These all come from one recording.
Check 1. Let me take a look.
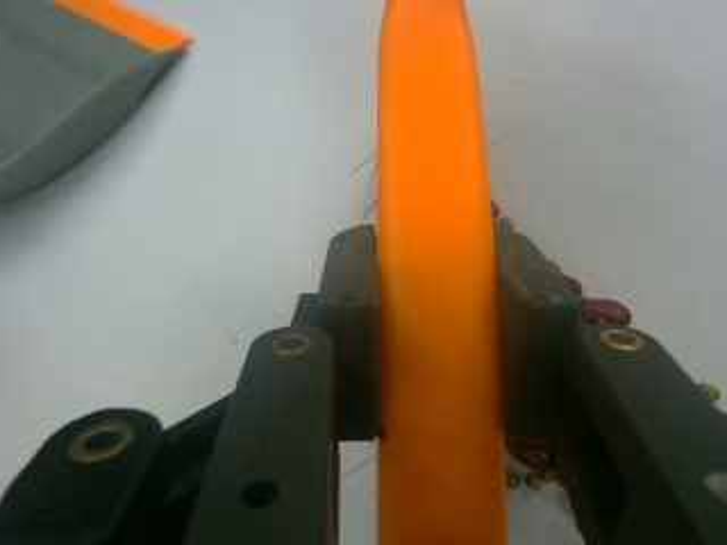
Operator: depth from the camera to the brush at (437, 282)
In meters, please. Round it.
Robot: 0.08 m
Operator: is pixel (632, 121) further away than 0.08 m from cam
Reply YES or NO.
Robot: YES
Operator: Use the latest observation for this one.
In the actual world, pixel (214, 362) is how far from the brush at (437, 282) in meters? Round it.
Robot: 0.13 m
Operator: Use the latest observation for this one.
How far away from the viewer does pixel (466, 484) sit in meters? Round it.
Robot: 0.08 m
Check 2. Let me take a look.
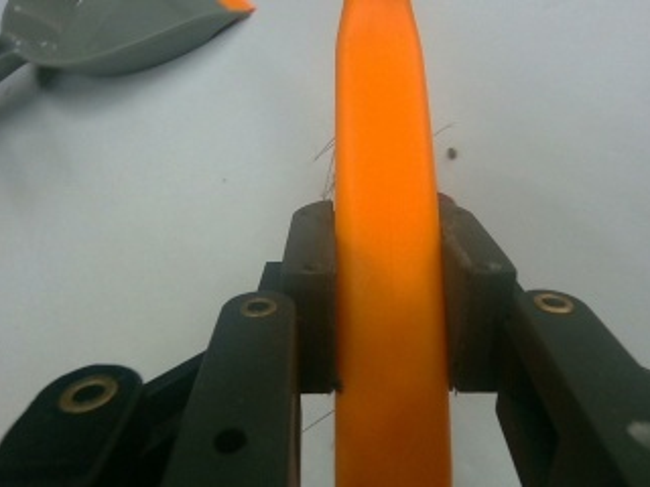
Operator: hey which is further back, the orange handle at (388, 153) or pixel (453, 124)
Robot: pixel (453, 124)
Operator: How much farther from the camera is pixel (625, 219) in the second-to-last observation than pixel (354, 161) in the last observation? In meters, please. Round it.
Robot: 0.07 m
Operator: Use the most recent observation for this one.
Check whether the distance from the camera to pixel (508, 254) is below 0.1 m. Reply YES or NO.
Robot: NO
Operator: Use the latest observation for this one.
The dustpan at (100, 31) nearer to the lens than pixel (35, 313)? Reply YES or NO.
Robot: NO
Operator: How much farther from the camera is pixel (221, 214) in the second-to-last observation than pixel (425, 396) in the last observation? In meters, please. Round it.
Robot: 0.12 m
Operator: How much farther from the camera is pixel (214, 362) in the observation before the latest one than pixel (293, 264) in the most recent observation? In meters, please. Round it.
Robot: 0.11 m
